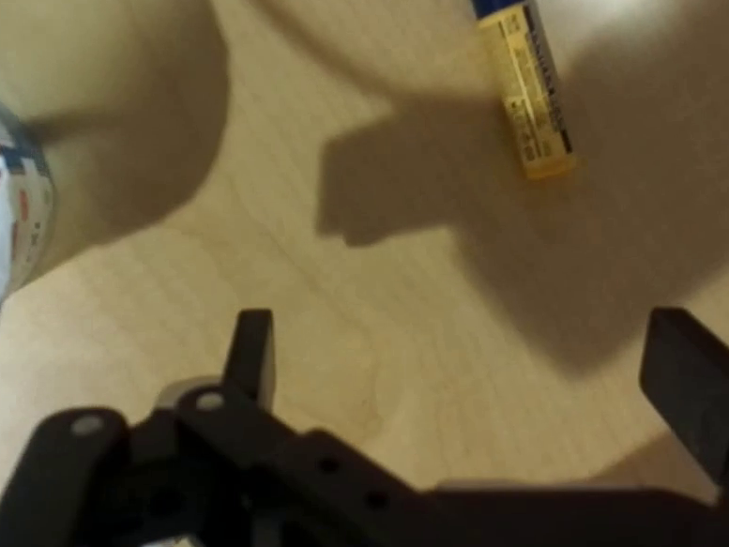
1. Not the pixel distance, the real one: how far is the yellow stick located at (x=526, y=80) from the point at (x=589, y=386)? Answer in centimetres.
11.1cm
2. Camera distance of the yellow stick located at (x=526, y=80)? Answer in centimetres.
21.1cm
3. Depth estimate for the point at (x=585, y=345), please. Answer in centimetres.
24.7cm
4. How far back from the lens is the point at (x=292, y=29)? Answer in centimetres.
21.1cm
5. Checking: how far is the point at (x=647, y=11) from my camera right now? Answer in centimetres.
23.2cm
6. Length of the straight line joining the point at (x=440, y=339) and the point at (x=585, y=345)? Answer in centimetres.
5.3cm
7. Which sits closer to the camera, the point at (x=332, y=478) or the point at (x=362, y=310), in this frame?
The point at (x=332, y=478)
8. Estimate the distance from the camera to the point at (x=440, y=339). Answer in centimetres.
23.6cm
